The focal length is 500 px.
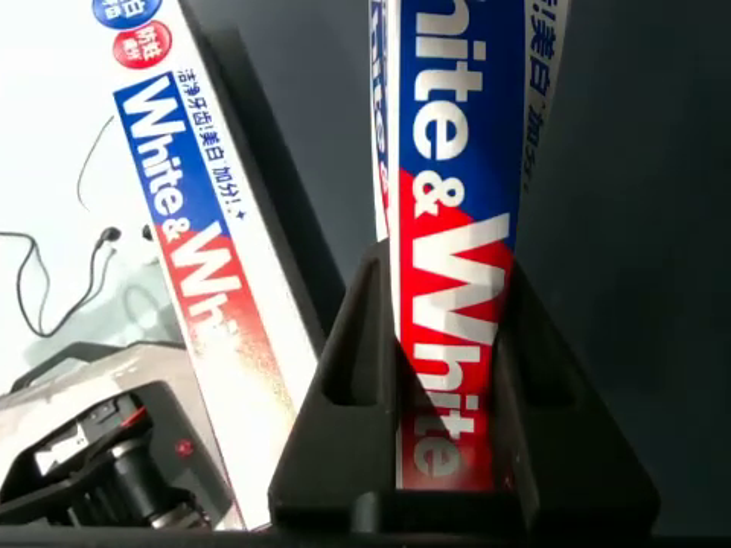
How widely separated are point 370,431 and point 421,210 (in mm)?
35

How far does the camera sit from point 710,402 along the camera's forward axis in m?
0.182

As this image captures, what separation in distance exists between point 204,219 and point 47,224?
1269 mm

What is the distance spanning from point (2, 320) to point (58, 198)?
31.4 centimetres

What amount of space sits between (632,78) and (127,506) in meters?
0.988

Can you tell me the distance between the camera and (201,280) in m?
0.158

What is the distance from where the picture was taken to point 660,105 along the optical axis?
0.218 metres

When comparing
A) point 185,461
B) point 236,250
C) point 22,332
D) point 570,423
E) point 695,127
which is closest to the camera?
point 570,423

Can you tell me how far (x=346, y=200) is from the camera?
21.5 cm

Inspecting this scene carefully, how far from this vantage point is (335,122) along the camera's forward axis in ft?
0.748

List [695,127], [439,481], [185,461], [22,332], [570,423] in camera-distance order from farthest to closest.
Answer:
[22,332], [185,461], [695,127], [439,481], [570,423]

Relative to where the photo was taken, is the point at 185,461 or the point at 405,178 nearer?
the point at 405,178

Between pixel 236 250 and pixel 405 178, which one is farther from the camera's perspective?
pixel 236 250

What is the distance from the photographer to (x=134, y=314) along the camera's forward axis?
1.162 m

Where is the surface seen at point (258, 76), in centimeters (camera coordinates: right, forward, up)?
(-5.1, 23.7, 9.3)

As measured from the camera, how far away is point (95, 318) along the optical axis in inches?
45.74

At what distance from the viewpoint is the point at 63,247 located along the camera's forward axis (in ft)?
3.907

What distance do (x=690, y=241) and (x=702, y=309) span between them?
0.096ft

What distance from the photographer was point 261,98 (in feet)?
0.765

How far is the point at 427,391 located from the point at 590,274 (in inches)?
5.57

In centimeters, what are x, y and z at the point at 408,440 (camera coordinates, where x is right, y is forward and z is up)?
(0.8, 9.0, -3.1)

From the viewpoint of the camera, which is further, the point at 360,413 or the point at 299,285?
the point at 299,285

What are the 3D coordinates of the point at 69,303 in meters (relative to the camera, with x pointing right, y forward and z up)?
(-0.675, 1.160, -0.069)
